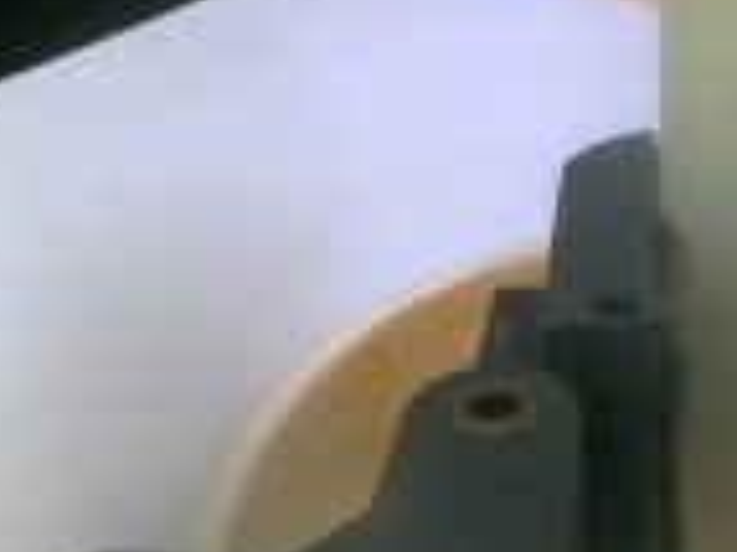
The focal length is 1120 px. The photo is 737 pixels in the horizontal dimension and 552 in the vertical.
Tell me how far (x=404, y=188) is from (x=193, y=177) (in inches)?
2.86

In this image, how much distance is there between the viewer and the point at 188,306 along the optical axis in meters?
0.32

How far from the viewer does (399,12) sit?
17.91 inches

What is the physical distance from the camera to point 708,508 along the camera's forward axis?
85 mm

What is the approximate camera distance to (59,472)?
28.0cm

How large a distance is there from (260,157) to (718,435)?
306 mm

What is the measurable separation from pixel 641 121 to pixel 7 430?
0.20 meters

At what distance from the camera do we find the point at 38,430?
0.963 feet

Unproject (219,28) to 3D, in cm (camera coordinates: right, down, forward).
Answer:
(-5.8, -10.1, 47.4)

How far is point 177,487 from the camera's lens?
0.27 metres

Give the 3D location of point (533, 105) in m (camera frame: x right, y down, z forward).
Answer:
(0.055, -0.057, 0.371)

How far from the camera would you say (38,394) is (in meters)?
0.30

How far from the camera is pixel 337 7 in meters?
0.47

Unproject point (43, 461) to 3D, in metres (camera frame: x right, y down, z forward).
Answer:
(-0.071, 0.041, 0.284)

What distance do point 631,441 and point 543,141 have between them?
0.28 m

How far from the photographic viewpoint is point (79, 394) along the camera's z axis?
301mm

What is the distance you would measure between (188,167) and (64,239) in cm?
4.4
